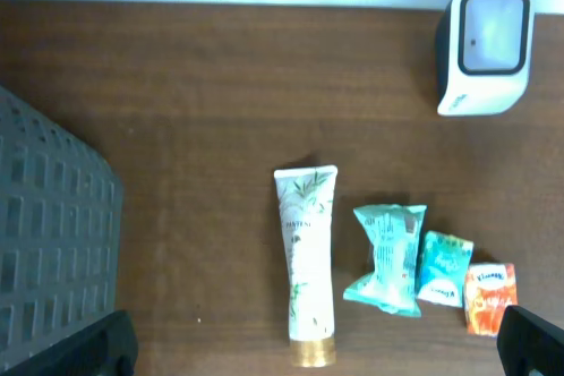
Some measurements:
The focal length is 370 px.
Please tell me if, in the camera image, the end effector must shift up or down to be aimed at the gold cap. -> Down
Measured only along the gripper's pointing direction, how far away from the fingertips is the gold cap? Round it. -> 20 centimetres
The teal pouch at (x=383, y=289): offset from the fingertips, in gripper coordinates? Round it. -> Right: 7 centimetres, down: 18 centimetres and forward: 23 centimetres
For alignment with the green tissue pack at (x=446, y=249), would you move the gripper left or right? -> Right
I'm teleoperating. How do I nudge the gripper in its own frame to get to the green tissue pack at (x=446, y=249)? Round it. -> Right: 14 centimetres, down: 16 centimetres and forward: 27 centimetres
